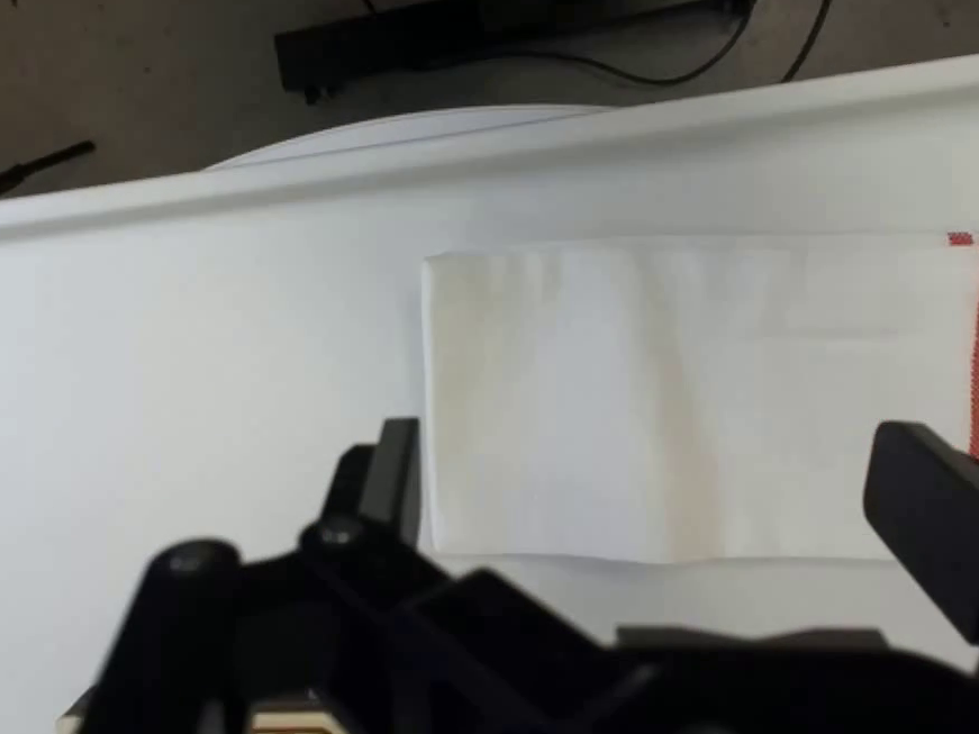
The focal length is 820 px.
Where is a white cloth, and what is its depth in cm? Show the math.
Pixel: (671, 373)
Endpoints: (813, 236), (813, 556)
Apparent span = 556 - 236 = 320 px
True span ≈ 15.2 cm
Depth = focal length · true span / apparent span = 820 · 15.2 / 320 = 39.0 cm
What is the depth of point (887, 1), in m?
1.049
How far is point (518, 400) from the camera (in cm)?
39.6
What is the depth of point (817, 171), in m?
0.369
